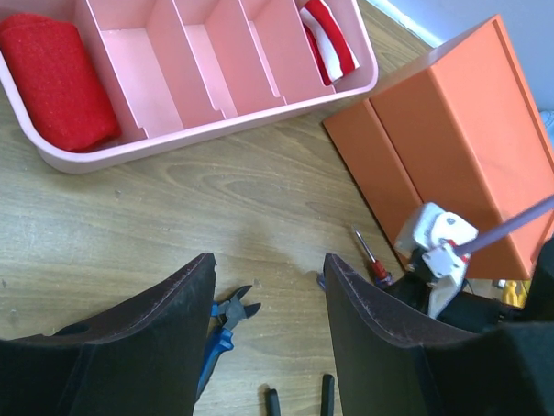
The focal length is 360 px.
Find the depth of the spot at pixel column 40, row 231. Tell me briefly.
It's about 263 mm away.

So how far away from us is the spot at pixel column 87, row 277 in this picture? Tell me briefly.
Somewhere near 275 mm.

Which object has the greater depth, the spot at pixel column 133, row 137 or the spot at pixel column 284, row 340? Tell me briefly.
It would be the spot at pixel column 284, row 340.

